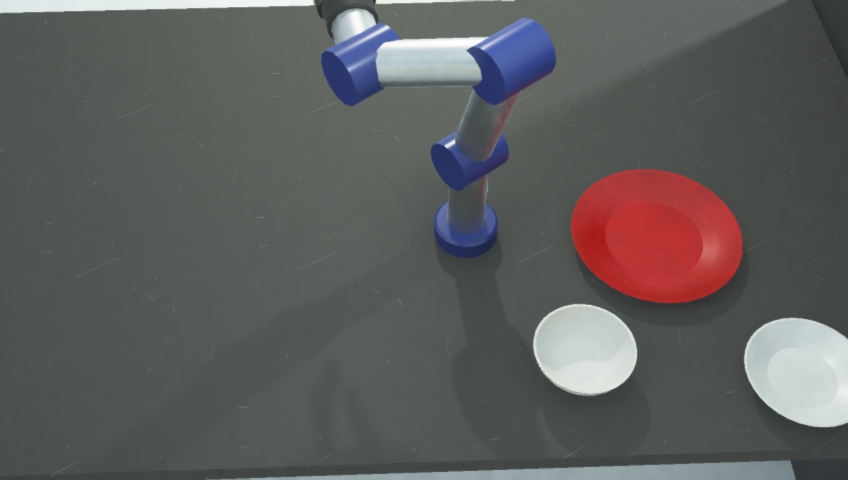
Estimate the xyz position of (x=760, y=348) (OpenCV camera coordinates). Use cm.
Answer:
(45.9, 14.8, 124.0)

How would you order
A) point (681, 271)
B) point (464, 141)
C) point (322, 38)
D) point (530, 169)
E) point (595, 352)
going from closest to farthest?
point (464, 141), point (595, 352), point (681, 271), point (530, 169), point (322, 38)

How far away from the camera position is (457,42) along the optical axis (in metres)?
1.044

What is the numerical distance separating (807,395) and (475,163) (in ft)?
1.764

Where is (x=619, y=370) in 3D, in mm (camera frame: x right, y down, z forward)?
(261, 174, 1215)

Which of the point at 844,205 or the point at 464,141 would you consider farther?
the point at 844,205

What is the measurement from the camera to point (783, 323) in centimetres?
125.5

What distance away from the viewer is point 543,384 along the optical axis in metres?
1.224

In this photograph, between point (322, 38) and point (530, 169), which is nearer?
point (530, 169)

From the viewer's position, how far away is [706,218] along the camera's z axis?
4.541ft

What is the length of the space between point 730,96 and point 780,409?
60.6 cm

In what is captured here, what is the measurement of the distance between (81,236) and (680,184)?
3.031 ft

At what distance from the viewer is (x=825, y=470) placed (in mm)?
1742

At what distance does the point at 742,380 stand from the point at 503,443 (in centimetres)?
33.9

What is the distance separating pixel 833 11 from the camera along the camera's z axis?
165.7 cm

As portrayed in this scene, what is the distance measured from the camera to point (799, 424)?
118.6cm

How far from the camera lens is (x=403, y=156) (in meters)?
1.478
